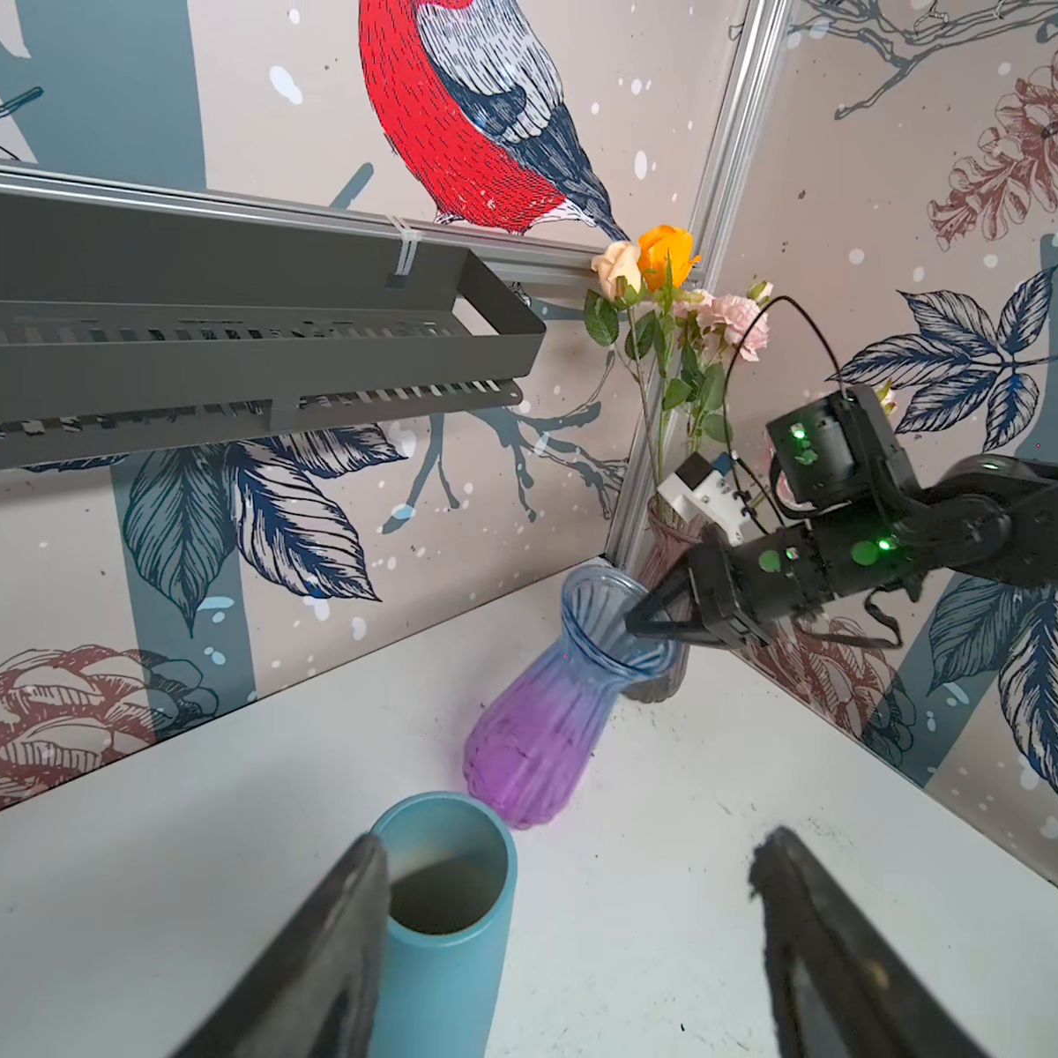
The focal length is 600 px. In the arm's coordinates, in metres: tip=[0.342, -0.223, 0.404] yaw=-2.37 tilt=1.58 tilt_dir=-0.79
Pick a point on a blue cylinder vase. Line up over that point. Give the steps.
Blue cylinder vase: pixel (448, 843)
Going straight down, the gripper lands: below the image
Offset right in the image ~ -0.024 m
Offset up in the image ~ 0.142 m
Image right, in the arm's axes = (cos(yaw), sin(yaw)) = (cos(-2.37), sin(-2.37)) = (-0.717, -0.697)
Image up, in the arm's axes = (-sin(yaw), cos(yaw)) = (0.697, -0.717)
Move = offset right * image right + offset up * image up = -0.024 * (-0.717, -0.697) + 0.142 * (0.697, -0.717) = (0.116, -0.085) m
New position = tip + move = (0.342, -0.223) + (0.116, -0.085) = (0.458, -0.308) m
Distance to move = sqrt(0.116**2 + (-0.085)**2) = 0.144 m
Already lined up (within 0.02 m)? 0.144 >= 0.02, so no
